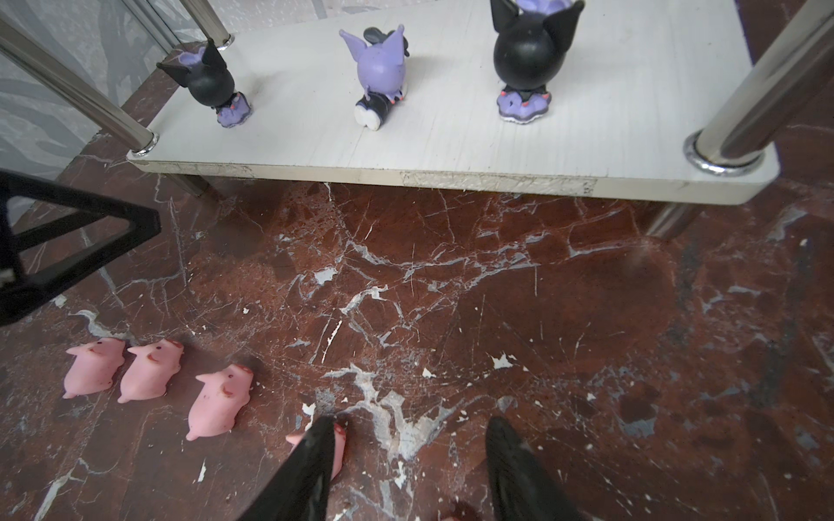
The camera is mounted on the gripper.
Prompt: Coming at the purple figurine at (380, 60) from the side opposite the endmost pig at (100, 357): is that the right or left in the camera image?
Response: right

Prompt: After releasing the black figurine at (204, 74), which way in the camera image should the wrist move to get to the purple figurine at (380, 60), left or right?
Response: right

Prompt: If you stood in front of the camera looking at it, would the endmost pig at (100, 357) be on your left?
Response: no

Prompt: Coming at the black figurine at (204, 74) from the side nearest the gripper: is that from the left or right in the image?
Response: right

